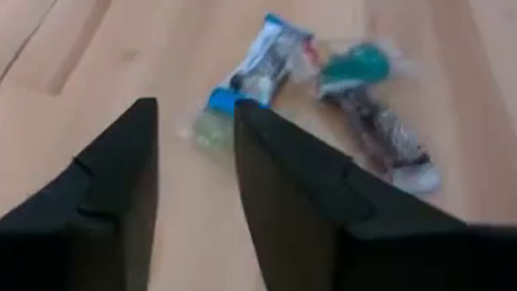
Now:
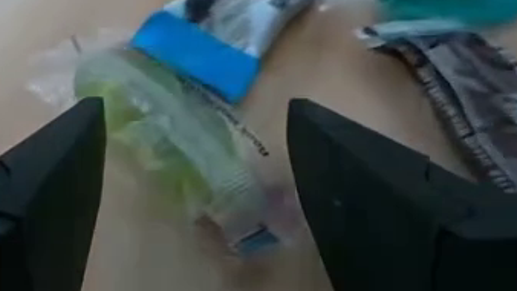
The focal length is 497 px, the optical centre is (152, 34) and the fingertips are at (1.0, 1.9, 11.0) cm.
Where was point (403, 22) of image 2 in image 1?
[332, 83]
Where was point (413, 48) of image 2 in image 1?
[337, 95]
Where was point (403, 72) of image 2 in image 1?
[334, 108]
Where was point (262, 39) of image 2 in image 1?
[267, 96]
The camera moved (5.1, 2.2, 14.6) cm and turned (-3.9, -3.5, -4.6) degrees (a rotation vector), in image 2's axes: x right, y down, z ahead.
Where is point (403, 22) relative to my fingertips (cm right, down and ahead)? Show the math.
In image 1: (332, 83)
Lens distortion: small
Corrected for the turn = (332, 83) rotated by (3.9, 3.5, 4.6) degrees = (363, 66)
Shift in y = 66 - 22 = 44 px
Pixels from centre = 66 - 34 = 32 px
Depth = (focal length * move down - pixels from centre * move ahead) / shift = (497 * 2.2 - 32 * 14.6) / 44 = (1093.4 - 467.2) / 44 = 626.2 / 44 = 14.2 cm
Right of the camera = (x - centre x) * depth / focal length = (403 - 152) * 14.2 / 497 = 7.2 cm
Down from the camera = (y - centre y) * depth / focal length = (22 - 34) * 14.2 / 497 = -0.3 cm
Offset = (right, down, depth) - fingertips = (7.2, -0.3, 14.2) - (1.0, 1.9, 11.0) = (6.2, -2.2, 3.2) cm
Between the fingers? no
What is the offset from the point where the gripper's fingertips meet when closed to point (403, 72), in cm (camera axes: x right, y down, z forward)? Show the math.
In image 1: (334, 108)
Lens distortion: small
Corrected for the turn = (334, 108) rotated by (3.9, 3.5, 4.6) degrees = (362, 91)
Shift in x = 362 - 403 = -41 px
Pixels from centre = 362 - 152 = 210 px
Depth = (focal length * move right - pixels from centre * move ahead) / shift = (497 * 5.1 - 210 * 14.6) / (-41) = (2534.7 - 3066) / (-41) = -531.3 / (-41) = 13.0 cm
Right of the camera = (x - centre x) * depth / focal length = (403 - 152) * 13.0 / 497 = 6.6 cm
Down from the camera = (y - centre y) * depth / focal length = (72 - 34) * 13.0 / 497 = 1.0 cm
Offset = (right, down, depth) - fingertips = (6.6, 1.0, 13.0) - (1.0, 1.9, 11.0) = (5.6, -0.9, 2.0) cm
Between the fingers? no
